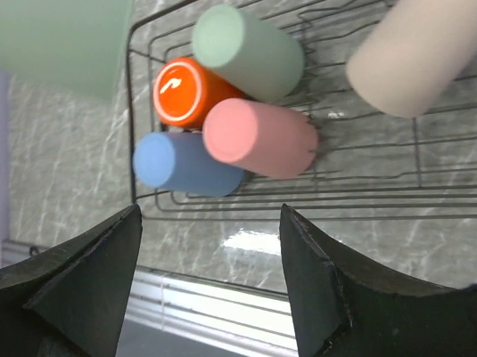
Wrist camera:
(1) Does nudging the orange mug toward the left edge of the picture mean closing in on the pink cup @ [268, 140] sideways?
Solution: no
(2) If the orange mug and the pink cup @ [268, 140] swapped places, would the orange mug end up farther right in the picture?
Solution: yes
